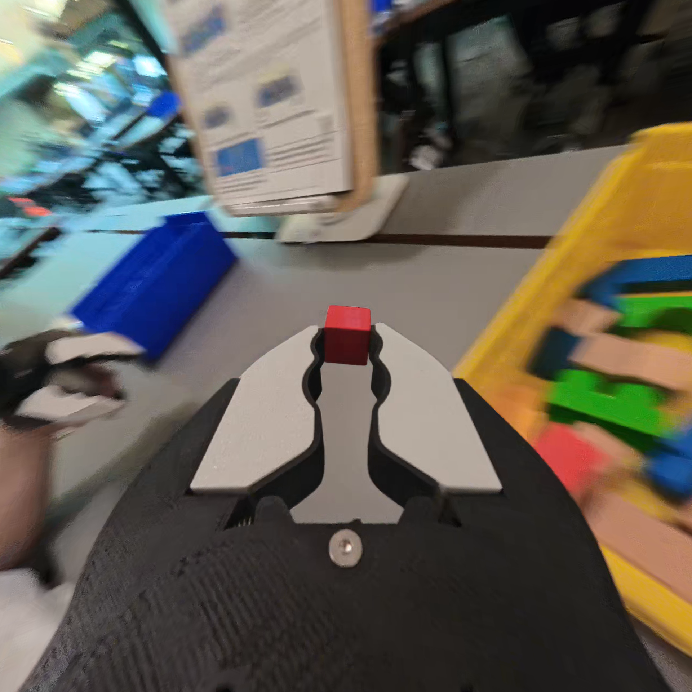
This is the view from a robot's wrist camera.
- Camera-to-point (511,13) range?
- 105.2 cm
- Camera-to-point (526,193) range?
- 37.9 cm
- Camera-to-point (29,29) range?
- 408.8 cm
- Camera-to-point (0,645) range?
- 25.9 cm
